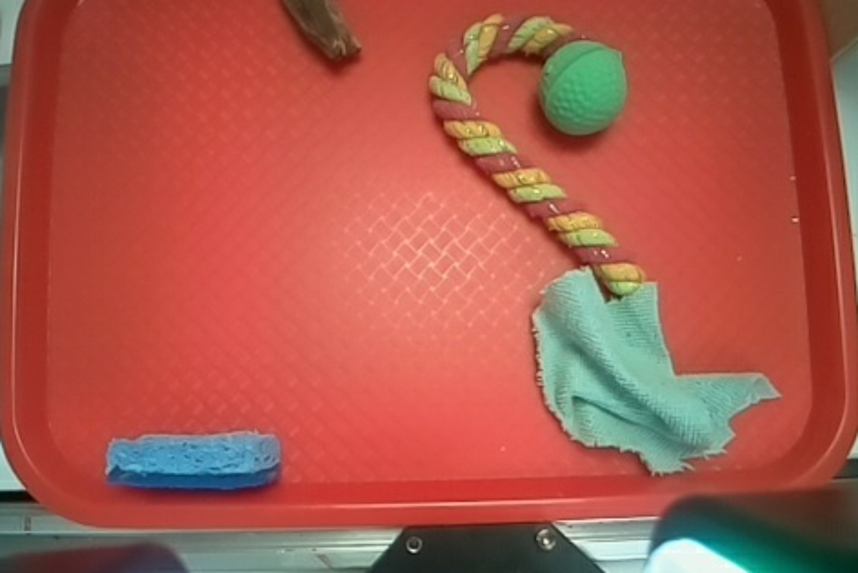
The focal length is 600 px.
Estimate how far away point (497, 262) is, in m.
0.294
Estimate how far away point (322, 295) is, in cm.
29.1
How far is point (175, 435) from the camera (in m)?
0.285
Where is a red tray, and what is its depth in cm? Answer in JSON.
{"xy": [46, 293], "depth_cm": 28.8}
